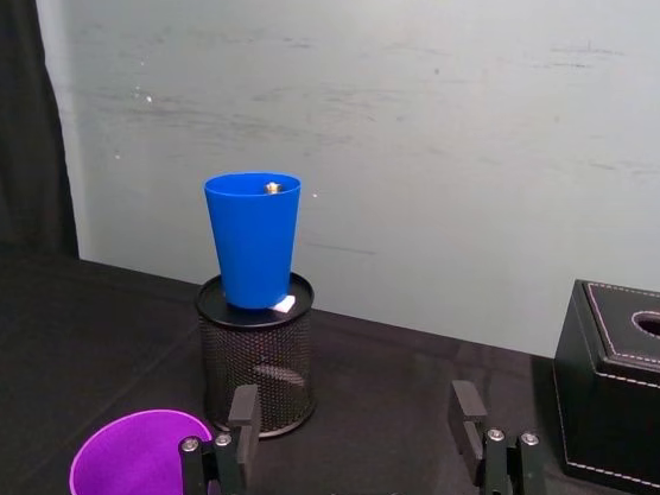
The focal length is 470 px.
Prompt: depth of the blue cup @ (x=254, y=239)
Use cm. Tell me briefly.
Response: Around 28.5 centimetres.

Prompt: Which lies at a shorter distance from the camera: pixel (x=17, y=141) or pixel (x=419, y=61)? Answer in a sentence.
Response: Pretty sure it's pixel (x=419, y=61).

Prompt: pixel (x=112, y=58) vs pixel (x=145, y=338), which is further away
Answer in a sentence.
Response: Pixel (x=112, y=58) is further.

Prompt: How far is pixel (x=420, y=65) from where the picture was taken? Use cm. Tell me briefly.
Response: About 67.5 centimetres.

